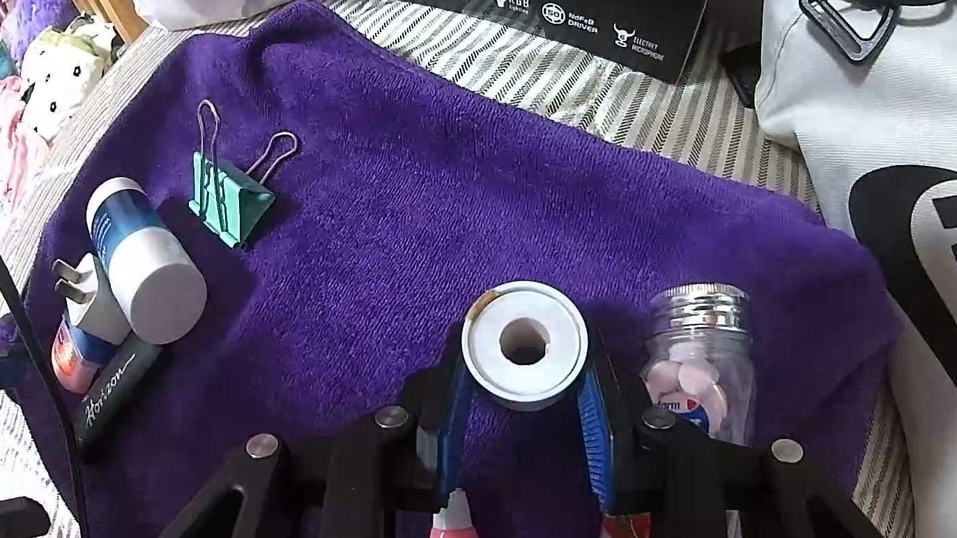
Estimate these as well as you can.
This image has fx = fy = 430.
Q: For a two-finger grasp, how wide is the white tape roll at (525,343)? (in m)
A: 0.031 m.
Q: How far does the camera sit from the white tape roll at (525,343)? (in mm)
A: 107 mm.
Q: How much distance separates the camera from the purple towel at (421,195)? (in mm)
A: 149 mm.
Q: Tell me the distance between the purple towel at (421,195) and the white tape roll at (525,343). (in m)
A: 0.069 m.
